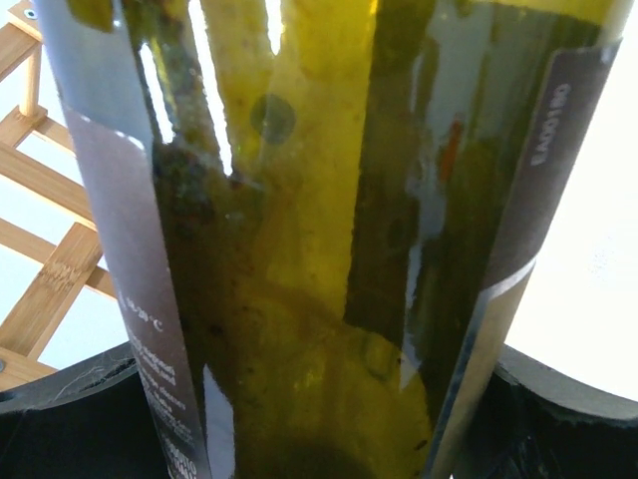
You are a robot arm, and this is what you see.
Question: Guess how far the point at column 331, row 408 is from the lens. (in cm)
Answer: ~6.7cm

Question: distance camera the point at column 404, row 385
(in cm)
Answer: ~6.5cm

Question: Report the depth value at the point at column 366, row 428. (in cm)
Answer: ~6.9cm

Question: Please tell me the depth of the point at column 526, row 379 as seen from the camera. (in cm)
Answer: ~8.1cm

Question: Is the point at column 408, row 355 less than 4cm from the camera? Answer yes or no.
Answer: No

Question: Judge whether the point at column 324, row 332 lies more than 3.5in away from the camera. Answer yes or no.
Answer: No

